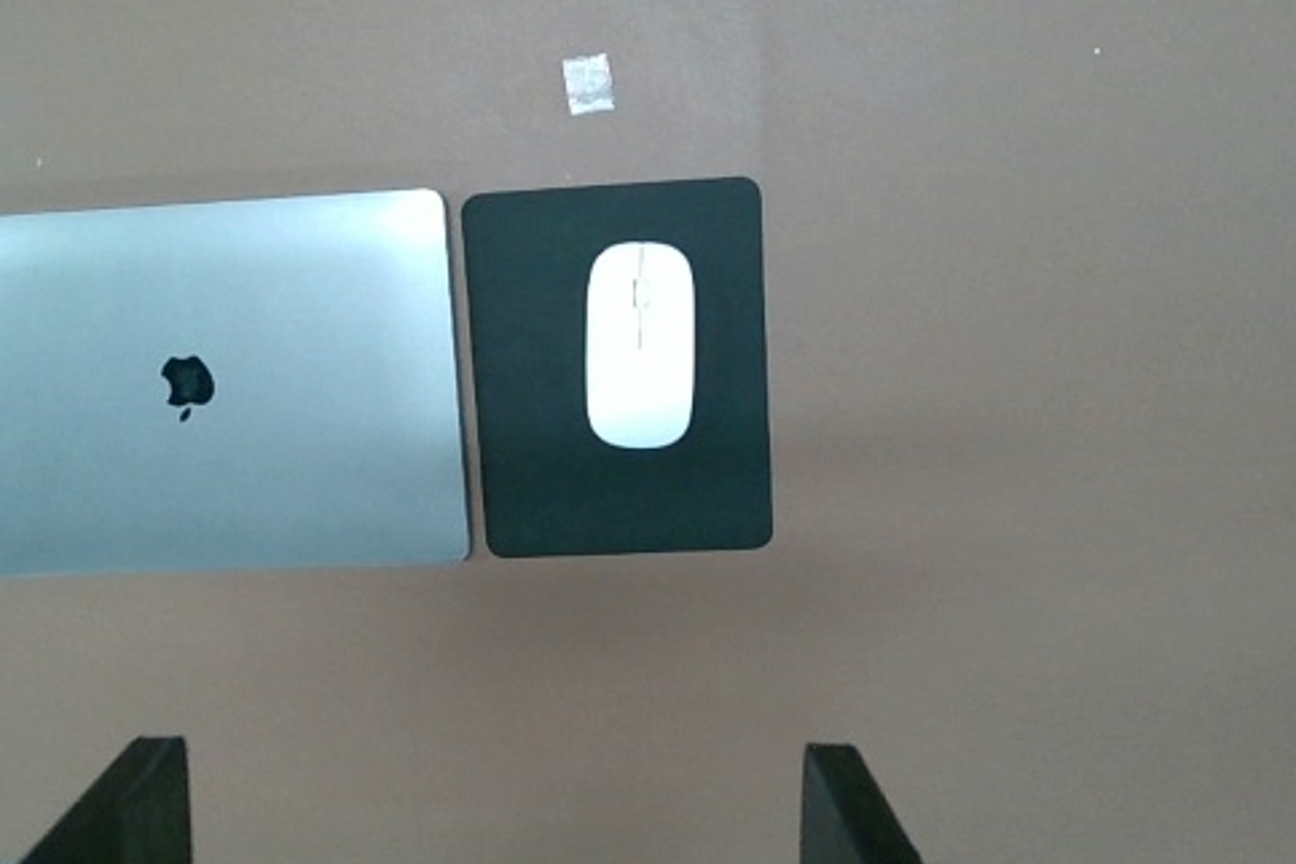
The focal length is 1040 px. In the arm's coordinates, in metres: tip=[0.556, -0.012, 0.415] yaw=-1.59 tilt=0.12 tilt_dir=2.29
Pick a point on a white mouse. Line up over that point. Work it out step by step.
White mouse: pixel (642, 280)
Going straight down, the gripper lands at: (613, 357)
Gap right in the image ≈ 0.016 m
Gap up in the image ≈ 0.042 m
Image right, in the arm's axes = (cos(yaw), sin(yaw)) = (cos(-1.59), sin(-1.59)) = (-0.019, -1.000)
Image up, in the arm's axes = (-sin(yaw), cos(yaw)) = (1.000, -0.019)
Move = gap right × image right + gap up × image up = 0.016 × (-0.019, -1.000) + 0.042 × (1.000, -0.019) = (0.042, -0.017) m
Target = tip + move = (0.556, -0.012) + (0.042, -0.017) = (0.598, -0.029) m
Length of the move = √(0.042² + (-0.017)²) = 0.045 m
Lined up before moving (within 0.02 m)? 0.045 ≥ 0.02, so no
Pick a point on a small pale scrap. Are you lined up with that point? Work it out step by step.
Small pale scrap: pixel (588, 73)
Going straight down, the gripper lands at: (613, 357)
Gap right in the image ≈ -0.011 m
Gap up in the image ≈ 0.153 m
Image right, in the arm's axes = (cos(yaw), sin(yaw)) = (cos(-1.59), sin(-1.59)) = (-0.019, -1.000)
Image up, in the arm's axes = (-sin(yaw), cos(yaw)) = (1.000, -0.019)
Move = gap right × image right + gap up × image up = -0.011 × (-0.019, -1.000) + 0.153 × (1.000, -0.019) = (0.153, 0.008) m
Target = tip + move = (0.556, -0.012) + (0.153, 0.008) = (0.709, -0.004) m
Length of the move = √(0.153² + 0.008²) = 0.153 m
Lined up (within 0.02 m)? 0.153 ≥ 0.02, so no
